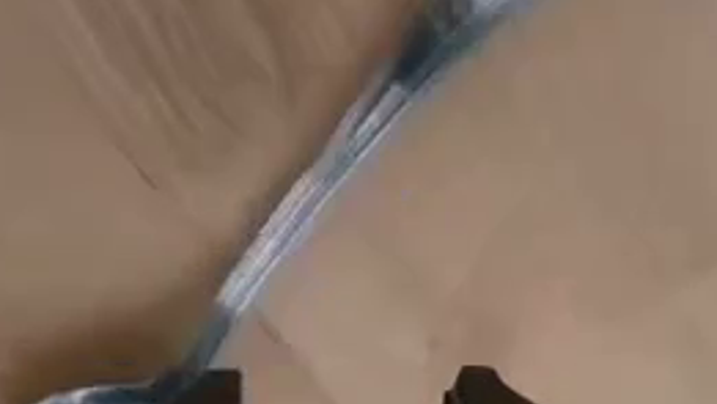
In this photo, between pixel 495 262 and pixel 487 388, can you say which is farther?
pixel 495 262

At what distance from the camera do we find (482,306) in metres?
0.160

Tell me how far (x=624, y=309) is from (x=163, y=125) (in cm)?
8.9

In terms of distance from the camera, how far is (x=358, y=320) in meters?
0.156

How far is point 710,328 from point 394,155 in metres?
0.071

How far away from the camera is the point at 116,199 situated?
0.461ft

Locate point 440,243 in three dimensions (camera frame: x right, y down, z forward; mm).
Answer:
(14, 7, 153)

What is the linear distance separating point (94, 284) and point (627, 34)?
95mm

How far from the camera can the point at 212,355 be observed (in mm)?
154

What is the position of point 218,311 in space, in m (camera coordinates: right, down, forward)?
(-0.024, 0.019, 0.151)

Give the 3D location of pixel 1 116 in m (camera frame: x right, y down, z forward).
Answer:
(-0.055, -0.013, 0.132)

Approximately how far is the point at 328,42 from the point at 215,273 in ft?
0.139

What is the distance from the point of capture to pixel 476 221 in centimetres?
15.3

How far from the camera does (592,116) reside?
0.491 feet

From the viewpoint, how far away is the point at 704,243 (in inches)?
6.40

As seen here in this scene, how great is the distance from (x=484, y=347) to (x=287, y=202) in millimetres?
47

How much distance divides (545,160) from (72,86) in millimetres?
77

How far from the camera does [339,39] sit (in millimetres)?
137

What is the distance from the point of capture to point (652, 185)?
15.6cm
